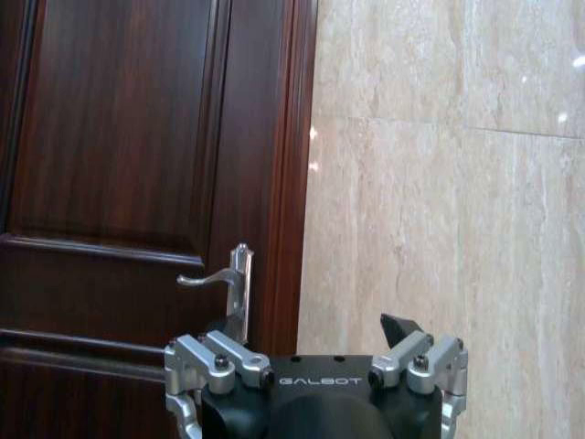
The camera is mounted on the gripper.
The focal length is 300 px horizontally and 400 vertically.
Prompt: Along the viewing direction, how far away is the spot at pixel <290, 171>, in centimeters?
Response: 46.9 centimeters

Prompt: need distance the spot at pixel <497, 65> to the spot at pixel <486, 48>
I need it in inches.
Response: 1.1 inches

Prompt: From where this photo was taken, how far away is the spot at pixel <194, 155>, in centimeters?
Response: 59.8 centimeters

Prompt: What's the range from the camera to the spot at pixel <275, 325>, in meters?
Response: 0.446 meters

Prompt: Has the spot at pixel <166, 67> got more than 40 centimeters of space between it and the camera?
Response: Yes

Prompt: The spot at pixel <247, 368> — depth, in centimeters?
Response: 13.0 centimeters

